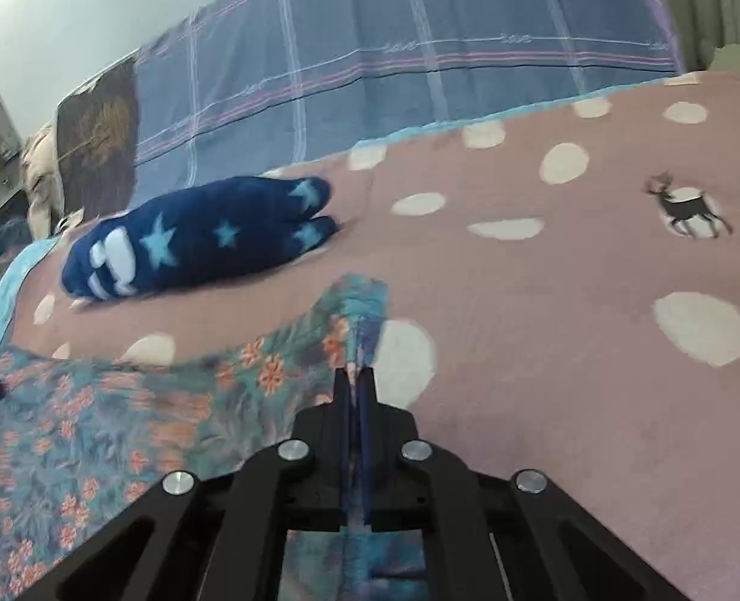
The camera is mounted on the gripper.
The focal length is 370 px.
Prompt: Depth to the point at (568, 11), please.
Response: about 527 millimetres

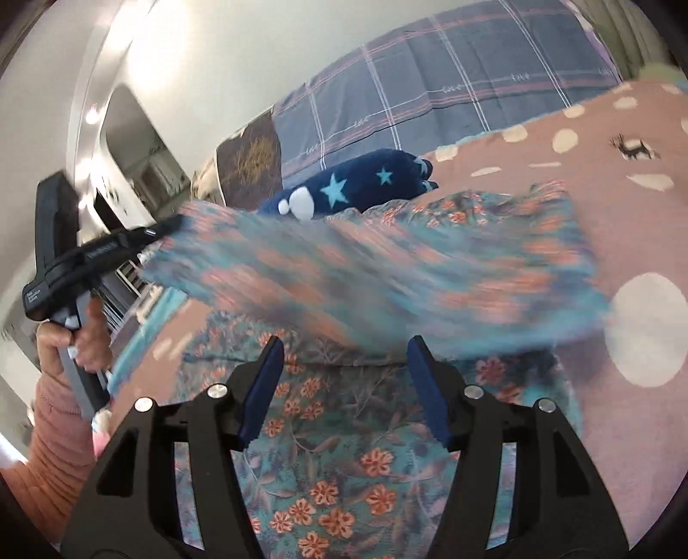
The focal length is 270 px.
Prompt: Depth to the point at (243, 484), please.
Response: about 142 millimetres

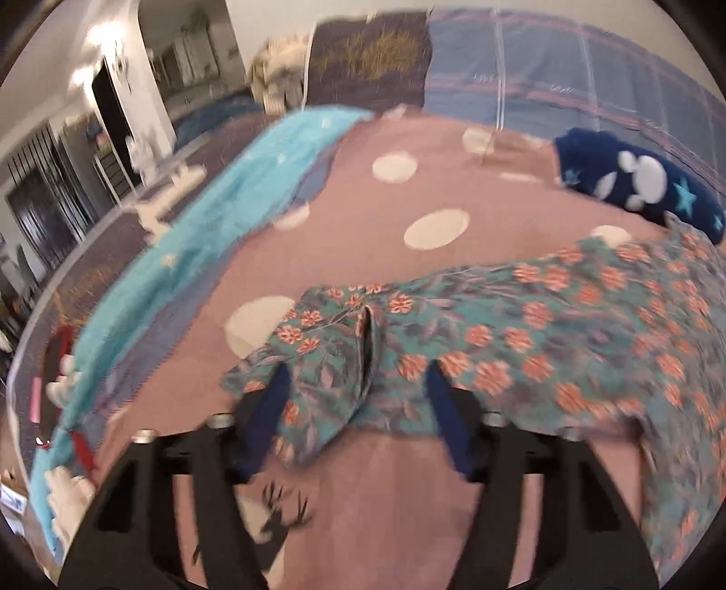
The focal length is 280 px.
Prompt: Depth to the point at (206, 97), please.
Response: about 2307 millimetres

